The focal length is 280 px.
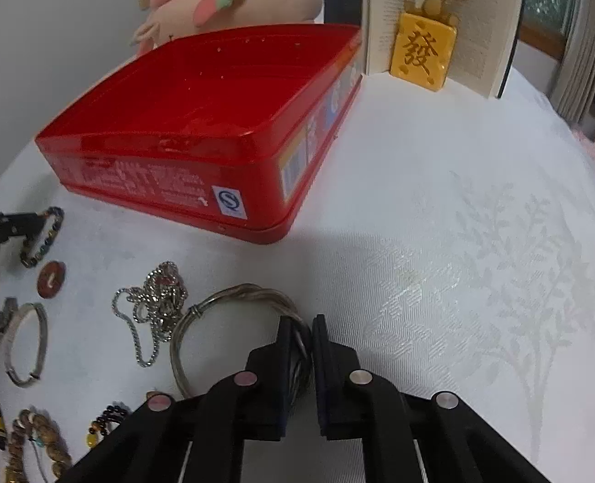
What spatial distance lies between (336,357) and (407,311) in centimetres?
5.2

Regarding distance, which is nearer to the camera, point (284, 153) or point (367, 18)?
point (284, 153)

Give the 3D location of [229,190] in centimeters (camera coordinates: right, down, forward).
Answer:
(-3.0, -2.3, 12.2)

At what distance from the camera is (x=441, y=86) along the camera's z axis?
0.272m

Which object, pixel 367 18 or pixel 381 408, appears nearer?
pixel 381 408

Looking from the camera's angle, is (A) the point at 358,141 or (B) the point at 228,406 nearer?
(B) the point at 228,406

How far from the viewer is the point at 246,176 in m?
0.113

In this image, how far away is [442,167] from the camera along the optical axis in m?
0.181

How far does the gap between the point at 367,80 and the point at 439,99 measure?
0.278 ft

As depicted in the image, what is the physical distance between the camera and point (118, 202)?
17.6 cm

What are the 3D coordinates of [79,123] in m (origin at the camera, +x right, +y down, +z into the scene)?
(-0.222, -0.124, 0.204)

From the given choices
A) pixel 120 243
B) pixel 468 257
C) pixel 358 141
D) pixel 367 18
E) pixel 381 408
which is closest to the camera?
pixel 381 408

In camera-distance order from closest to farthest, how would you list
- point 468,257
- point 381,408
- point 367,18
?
point 381,408 < point 468,257 < point 367,18

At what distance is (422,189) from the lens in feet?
0.552

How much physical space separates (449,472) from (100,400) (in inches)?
6.05

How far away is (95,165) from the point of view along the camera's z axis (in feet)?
0.477

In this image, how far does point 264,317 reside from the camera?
127mm

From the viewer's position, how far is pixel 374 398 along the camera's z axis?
0.066 m

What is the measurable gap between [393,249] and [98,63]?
4.513ft

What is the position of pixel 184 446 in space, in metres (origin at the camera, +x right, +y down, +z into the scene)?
(-0.033, 0.058, 0.060)

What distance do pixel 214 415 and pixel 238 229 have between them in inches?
3.93

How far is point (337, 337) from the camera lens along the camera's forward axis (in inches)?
4.65

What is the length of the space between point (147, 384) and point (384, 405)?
0.356ft
